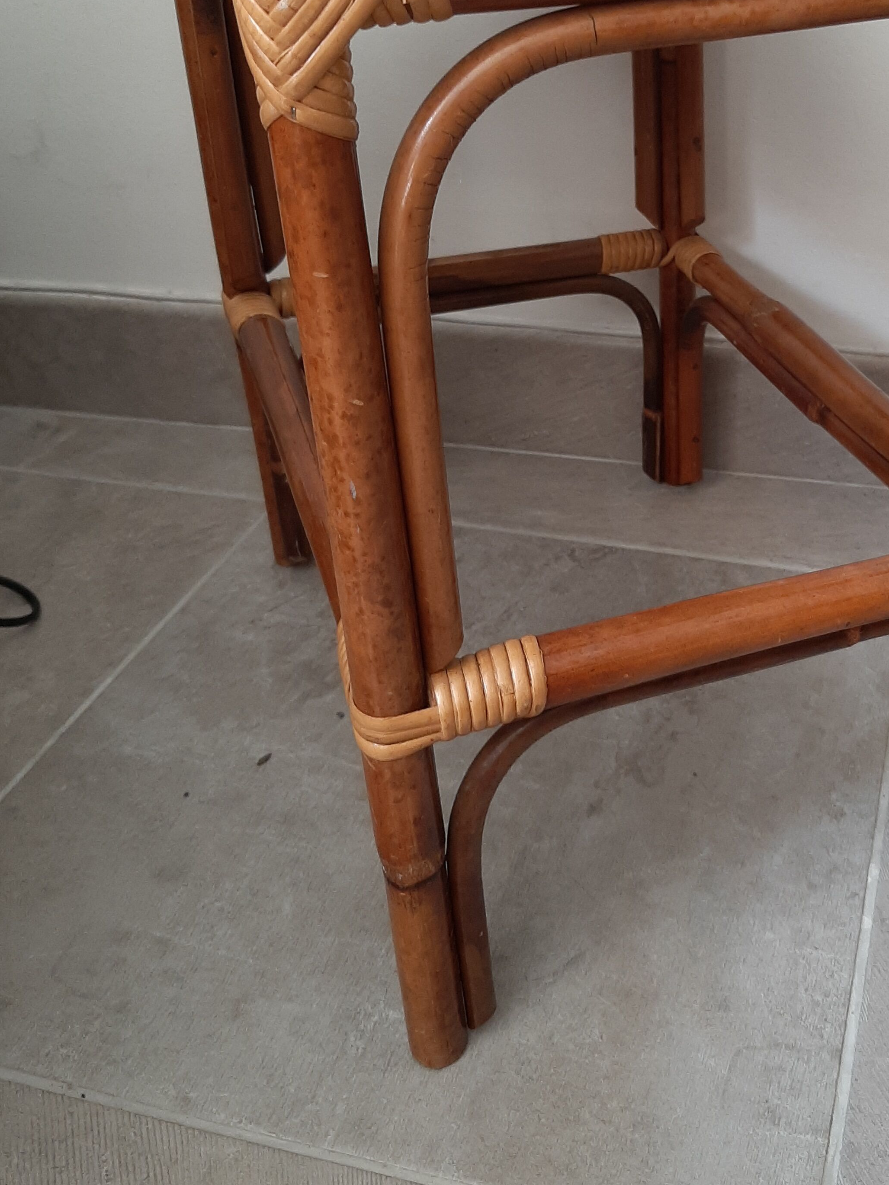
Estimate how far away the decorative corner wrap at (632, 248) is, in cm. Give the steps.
Edges: (601, 255), (666, 246)
Real span ≈ 4.5 cm
Span in pixels = √((666 − 601)² + (255 − 246)²) = 66 px
Focal length ≈ 1310 px
Distance from the camera = focal length × real span ÷ span in pixels = 1310 × 4.5 ÷ 66 = 89.3 cm
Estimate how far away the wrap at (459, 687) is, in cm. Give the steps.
Edges: (344, 690), (547, 690)
Real span ≈ 7.8 cm
Span in pixels = 547 − 344 = 203 px
Distance from the camera = focal length × real span ÷ span in pixels = 1310 × 7.8 ÷ 203 = 50.3 cm
